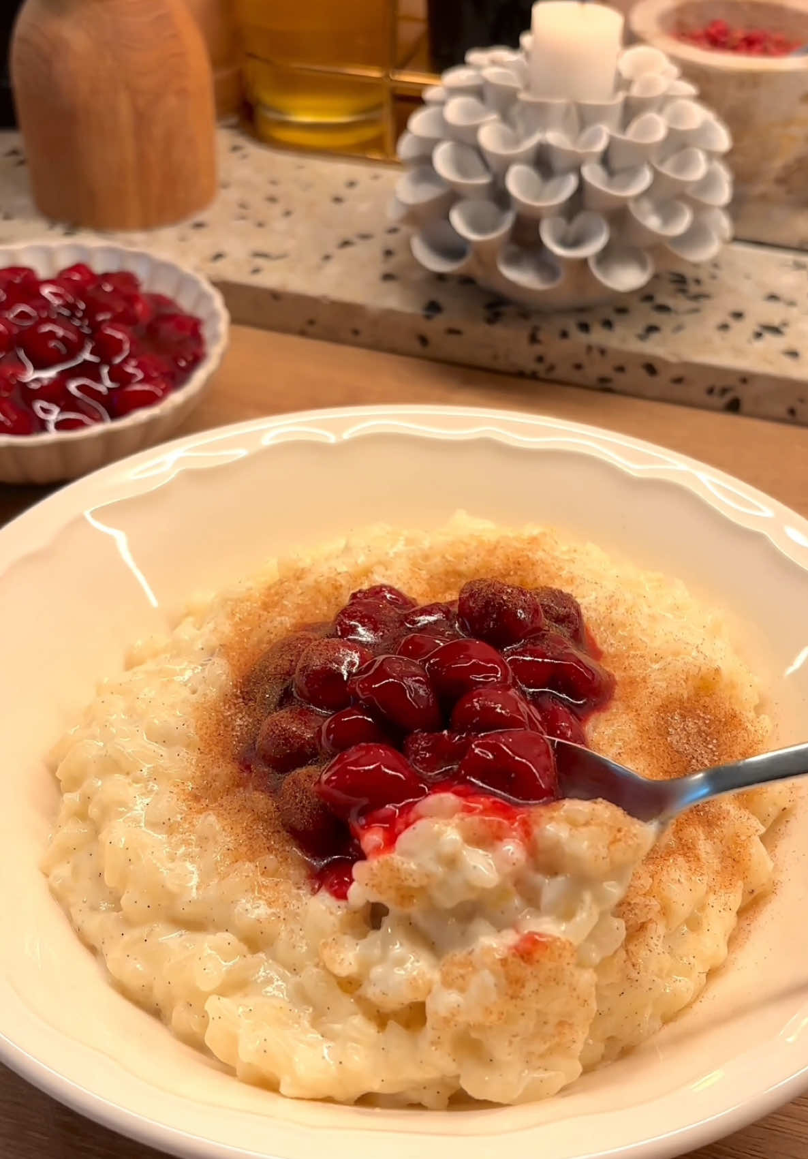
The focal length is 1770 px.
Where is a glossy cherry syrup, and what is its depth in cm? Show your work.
Position in the image: (420, 715)
Edges: (256, 781), (594, 642)
Size in the image = sqrt((594 - 256)^2 + (781 - 642)^2) = 365 px
True size ≈ 7.8 cm
Distance = focal length * true size / size in the image = 1770 * 7.8 / 365 = 37.8 cm
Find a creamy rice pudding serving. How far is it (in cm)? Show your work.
Position in the image: (416, 818)
Edges: (51, 871), (781, 790)
Size in the image = sqrt((781 - 51)^2 + (871 - 790)^2) = 734 px
True size ≈ 15.4 cm
Distance = focal length * true size / size in the image = 1770 * 15.4 / 734 = 37.1 cm
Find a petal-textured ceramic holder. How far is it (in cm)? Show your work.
Position in the image: (563, 180)
Edges: (400, 180), (732, 180)
Size in the image = 732 - 400 = 332 px
True size ≈ 10.9 cm
Distance = focal length * true size / size in the image = 1770 * 10.9 / 332 = 58.1 cm
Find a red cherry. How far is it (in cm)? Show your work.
Position in the image: (368, 781)
Edges: (318, 787), (419, 777)
Size in the image = sqrt((419 - 318)^2 + (787 - 777)^2) = 101 px
True size ≈ 2.1 cm
Distance = focal length * true size / size in the image = 1770 * 2.1 / 101 = 36.8 cm
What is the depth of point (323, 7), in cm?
66.5
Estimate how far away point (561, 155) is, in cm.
56.8
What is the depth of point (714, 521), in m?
0.459
